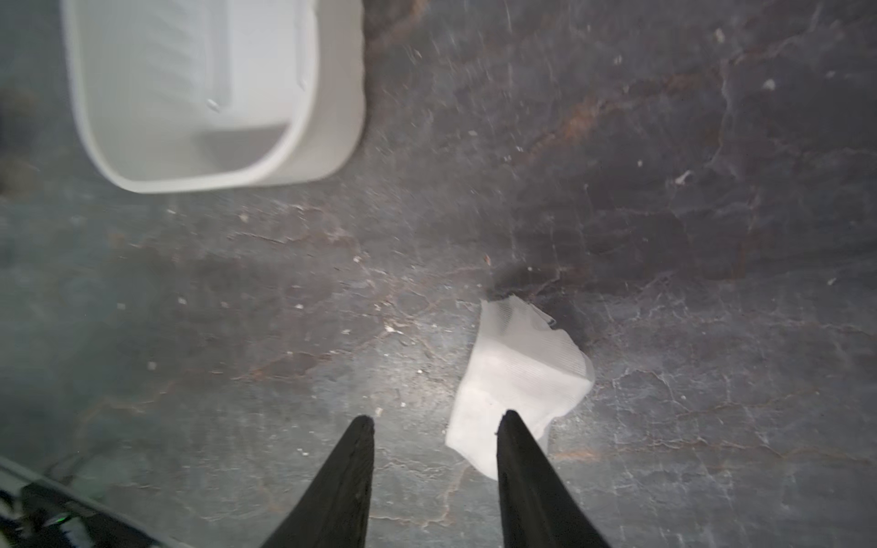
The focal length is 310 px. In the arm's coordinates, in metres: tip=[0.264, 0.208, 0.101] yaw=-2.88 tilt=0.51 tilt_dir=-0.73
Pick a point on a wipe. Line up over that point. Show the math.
Wipe: pixel (518, 379)
Spot straight below the gripper: (467, 372)
Offset right in the image ≈ 0.024 m
Offset up in the image ≈ 0.000 m
Image right, in the arm's axes = (cos(yaw), sin(yaw)) = (cos(-2.88), sin(-2.88)) = (-0.966, -0.259)
Image up, in the arm's axes = (-sin(yaw), cos(yaw)) = (0.259, -0.966)
Move = offset right · image right + offset up · image up = 0.024 · (-0.966, -0.259) + 0.000 · (0.259, -0.966) = (-0.023, -0.006) m
Target = tip + move = (0.264, 0.208) + (-0.023, -0.006) = (0.241, 0.202) m
Length of the move = √((-0.023)² + (-0.006)²) = 0.024 m
Lined up already (within 0.02 m)? 0.024 ≥ 0.02, so no
